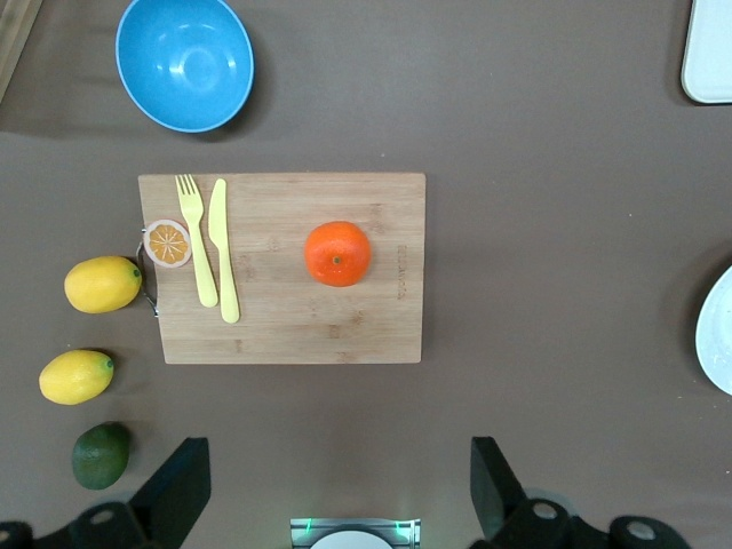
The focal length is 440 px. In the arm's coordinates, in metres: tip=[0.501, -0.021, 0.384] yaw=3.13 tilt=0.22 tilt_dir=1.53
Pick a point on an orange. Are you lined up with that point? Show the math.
Orange: pixel (336, 246)
Going straight down, the gripper lands at: (361, 243)
Error right in the picture: about -0.027 m
Error up in the picture: about 0.000 m
Picture right, in the arm's axes = (cos(yaw), sin(yaw)) = (cos(3.13), sin(3.13)) = (-1.000, 0.012)
Picture up, in the arm's axes = (-sin(yaw), cos(yaw)) = (-0.012, -1.000)
Move = error right * picture right + error up * picture up = -0.027 * (-1.000, 0.012) + 0.000 * (-0.012, -1.000) = (0.027, 0.000) m
New position = tip + move = (0.501, -0.021) + (0.027, 0.000) = (0.528, -0.021) m
Distance to move = sqrt(0.027^2 + 0.000^2) = 0.027 m
Lined up (within 0.02 m)? 0.027 >= 0.02, so no
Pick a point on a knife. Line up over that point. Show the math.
Knife: pixel (217, 208)
Going straight down, the gripper lands at: (361, 243)
Error right in the picture: about -0.166 m
Error up in the picture: about 0.034 m
Picture right, in the arm's axes = (cos(yaw), sin(yaw)) = (cos(3.13), sin(3.13)) = (-1.000, 0.012)
Picture up, in the arm's axes = (-sin(yaw), cos(yaw)) = (-0.012, -1.000)
Move = error right * picture right + error up * picture up = -0.166 * (-1.000, 0.012) + 0.034 * (-0.012, -1.000) = (0.166, -0.036) m
New position = tip + move = (0.501, -0.021) + (0.166, -0.036) = (0.667, -0.057) m
Distance to move = sqrt(0.166^2 + (-0.036)^2) = 0.170 m
Already lined up (within 0.02 m)? 0.170 >= 0.02, so no
